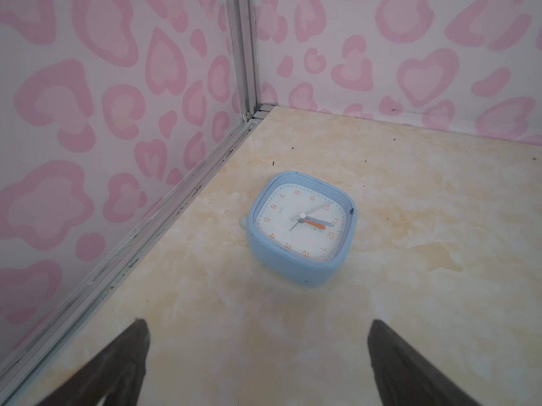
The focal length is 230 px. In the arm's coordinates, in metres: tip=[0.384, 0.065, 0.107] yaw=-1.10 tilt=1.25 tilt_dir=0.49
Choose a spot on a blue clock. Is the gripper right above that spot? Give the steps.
Blue clock: pixel (300, 225)
Going straight down, the gripper lands at: (265, 382)
Offset right in the image ≈ 0.038 m
Offset up in the image ≈ 0.101 m
Image right, in the arm's axes = (cos(yaw), sin(yaw)) = (cos(-1.10), sin(-1.10)) = (0.454, -0.891)
Image up, in the arm's axes = (-sin(yaw), cos(yaw)) = (0.891, 0.454)
Move = offset right × image right + offset up × image up = 0.038 × (0.454, -0.891) + 0.101 × (0.891, 0.454) = (0.107, 0.012) m
New position = tip + move = (0.384, 0.065) + (0.107, 0.012) = (0.491, 0.077) m
Length of the move = √(0.107² + 0.012²) = 0.108 m
Lined up (within 0.02 m)? 0.108 ≥ 0.02, so no
